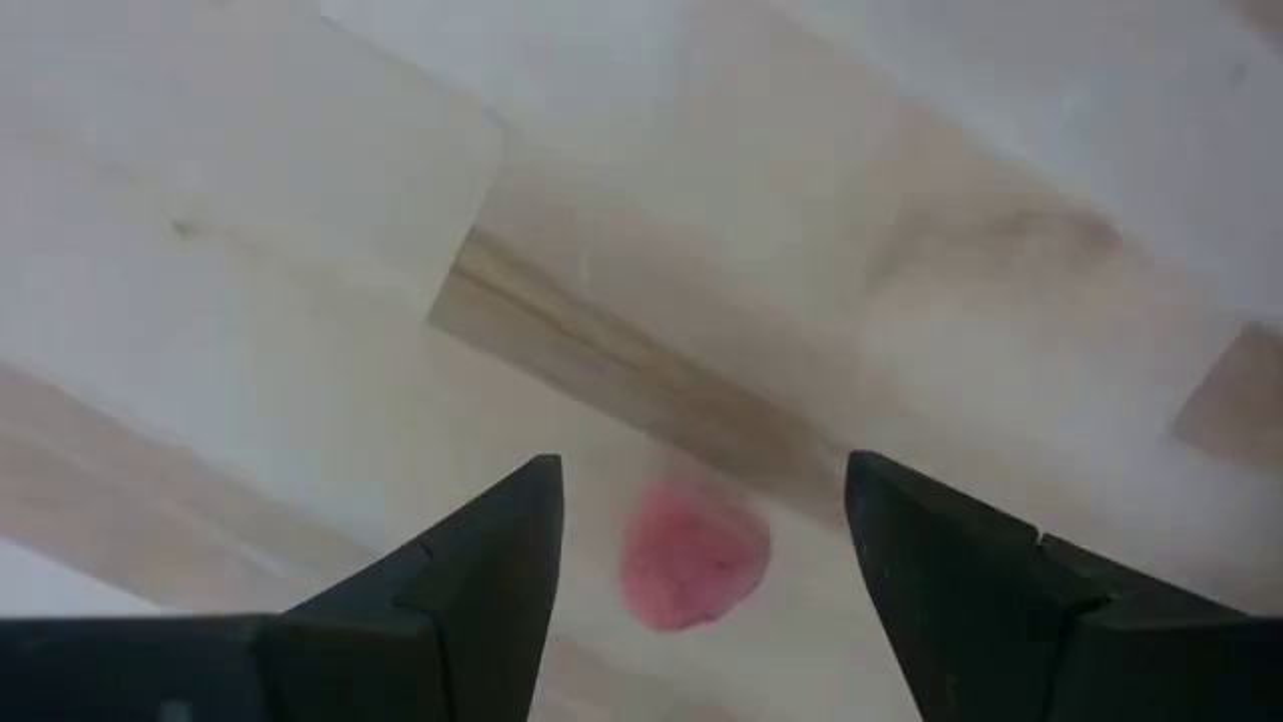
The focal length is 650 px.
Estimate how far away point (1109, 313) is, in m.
0.140
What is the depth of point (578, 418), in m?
0.144
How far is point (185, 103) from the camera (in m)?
0.128
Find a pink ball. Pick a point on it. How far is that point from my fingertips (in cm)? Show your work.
Where the fingertips would meet: pixel (706, 475), depth: about 10.9 cm
Pink ball: pixel (696, 540), depth: about 15.0 cm
Ahead = object depth - fingertip depth = 15.0 - 10.9 = 4.1 cm
Right of the fingertips: about 0.2 cm
Down from the fingertips: about 2.2 cm
Distance = sqrt(ahead^2 + right^2 + down^2) = sqrt(4.1^2 + 0.2^2 + 2.2^2) = 4.7 cm
